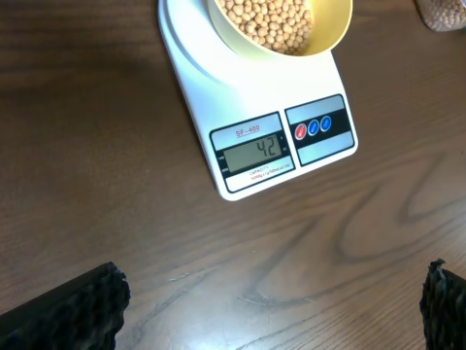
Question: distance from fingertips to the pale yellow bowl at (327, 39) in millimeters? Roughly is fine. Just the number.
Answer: 221

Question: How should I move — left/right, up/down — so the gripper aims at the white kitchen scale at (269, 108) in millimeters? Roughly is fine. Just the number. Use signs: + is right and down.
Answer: (-7, -1)

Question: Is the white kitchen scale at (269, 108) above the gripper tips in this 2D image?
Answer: yes

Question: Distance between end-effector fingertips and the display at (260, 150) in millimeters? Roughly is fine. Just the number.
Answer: 192

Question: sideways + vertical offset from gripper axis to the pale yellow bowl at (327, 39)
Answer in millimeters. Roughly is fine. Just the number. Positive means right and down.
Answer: (41, -58)

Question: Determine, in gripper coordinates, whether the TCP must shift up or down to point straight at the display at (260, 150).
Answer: down

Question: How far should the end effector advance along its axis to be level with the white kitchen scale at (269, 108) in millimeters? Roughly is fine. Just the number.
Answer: 209

